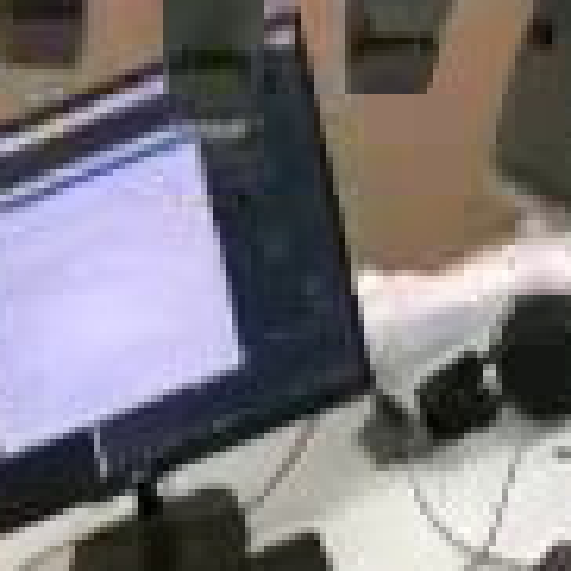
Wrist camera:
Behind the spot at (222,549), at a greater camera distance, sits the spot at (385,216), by 178.3cm.
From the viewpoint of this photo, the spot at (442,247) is 275.3cm away.
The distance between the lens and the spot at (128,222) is 93.1cm.
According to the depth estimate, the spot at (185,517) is 98.8cm from the camera.
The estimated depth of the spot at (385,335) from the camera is 104.3cm.
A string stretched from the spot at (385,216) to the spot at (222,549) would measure 185.6cm.
